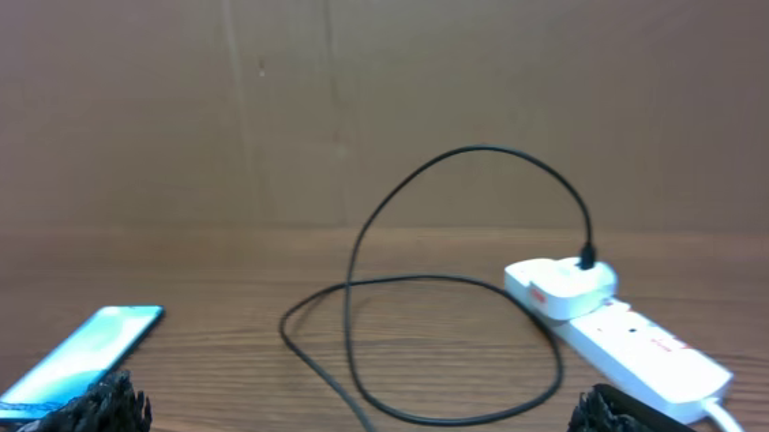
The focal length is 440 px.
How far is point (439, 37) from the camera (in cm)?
53.8
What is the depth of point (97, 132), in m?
0.684
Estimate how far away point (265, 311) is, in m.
0.473
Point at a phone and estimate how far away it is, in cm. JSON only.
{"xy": [108, 334], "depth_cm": 44.0}
